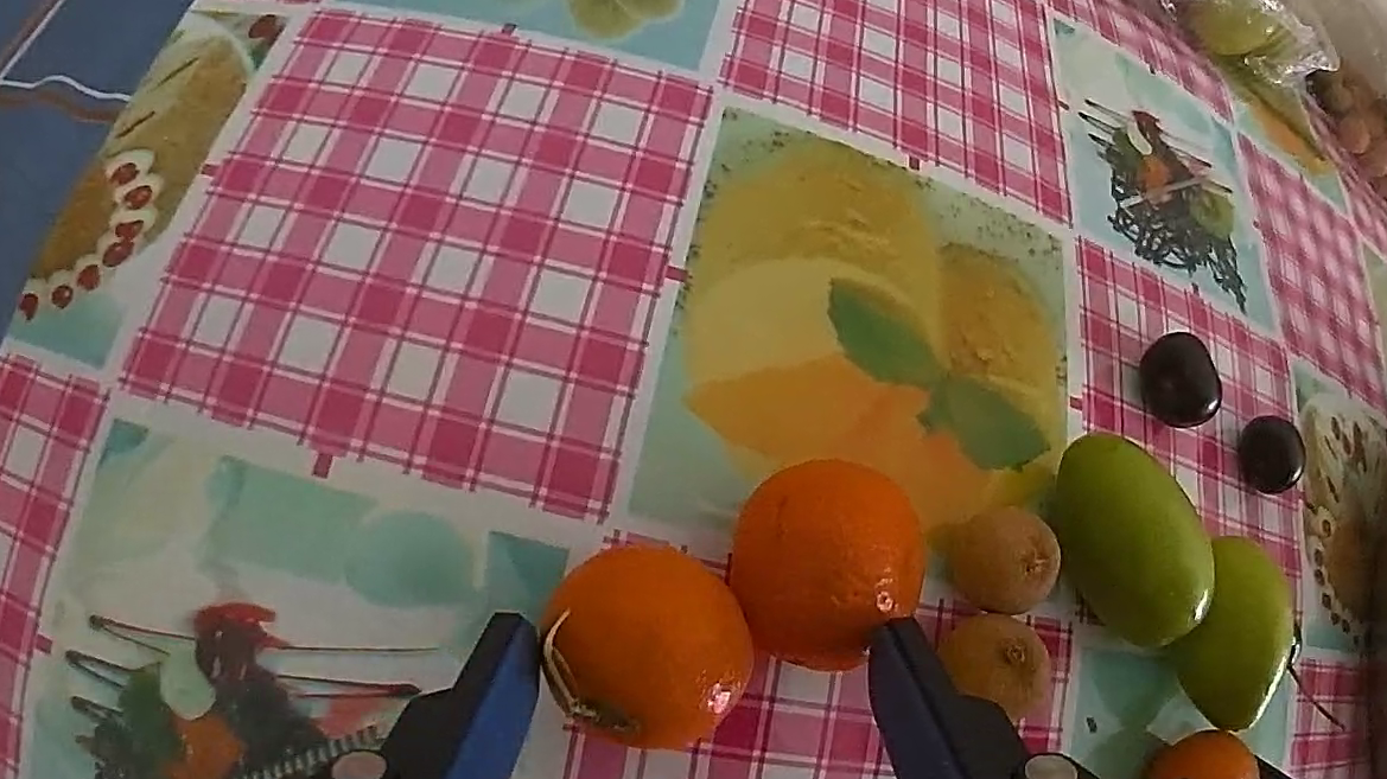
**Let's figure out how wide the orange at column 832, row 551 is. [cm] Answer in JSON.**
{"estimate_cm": 3.4}

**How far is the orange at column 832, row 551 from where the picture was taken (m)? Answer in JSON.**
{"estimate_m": 0.119}

